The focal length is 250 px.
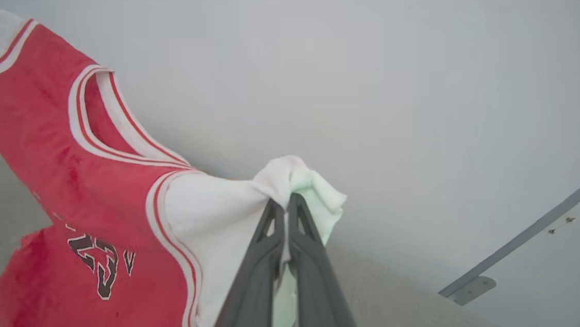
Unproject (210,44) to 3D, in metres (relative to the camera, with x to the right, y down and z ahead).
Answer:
(-0.144, -0.217, 0.454)

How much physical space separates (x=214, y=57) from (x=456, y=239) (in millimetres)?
592

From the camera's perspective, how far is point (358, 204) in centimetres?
55.9

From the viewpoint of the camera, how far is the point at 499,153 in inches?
15.68

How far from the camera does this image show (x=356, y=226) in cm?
60.1

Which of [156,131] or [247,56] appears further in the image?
[156,131]

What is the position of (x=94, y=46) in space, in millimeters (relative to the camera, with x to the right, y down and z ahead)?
(-449, -269, 552)

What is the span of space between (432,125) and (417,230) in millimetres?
244

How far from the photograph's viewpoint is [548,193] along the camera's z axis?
16.01 inches

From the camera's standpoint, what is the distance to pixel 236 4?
398 mm

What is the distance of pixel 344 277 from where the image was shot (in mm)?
407

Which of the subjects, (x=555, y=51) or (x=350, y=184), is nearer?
(x=555, y=51)

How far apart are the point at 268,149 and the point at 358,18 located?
0.301 meters

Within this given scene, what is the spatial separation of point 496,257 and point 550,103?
0.903 feet

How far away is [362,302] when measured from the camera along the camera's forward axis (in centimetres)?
38.5

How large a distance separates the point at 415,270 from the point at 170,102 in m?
0.668

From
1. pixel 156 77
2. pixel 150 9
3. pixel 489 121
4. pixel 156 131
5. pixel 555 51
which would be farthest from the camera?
pixel 156 131

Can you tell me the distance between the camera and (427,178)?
46.8cm

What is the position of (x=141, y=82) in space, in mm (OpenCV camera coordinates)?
(-344, -186, 573)

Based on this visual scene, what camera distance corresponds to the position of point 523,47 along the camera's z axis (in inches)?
12.27

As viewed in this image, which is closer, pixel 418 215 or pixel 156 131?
pixel 418 215

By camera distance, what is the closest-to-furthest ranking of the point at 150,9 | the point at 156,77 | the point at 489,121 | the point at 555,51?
the point at 555,51
the point at 489,121
the point at 150,9
the point at 156,77

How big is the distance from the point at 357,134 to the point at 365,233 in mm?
264
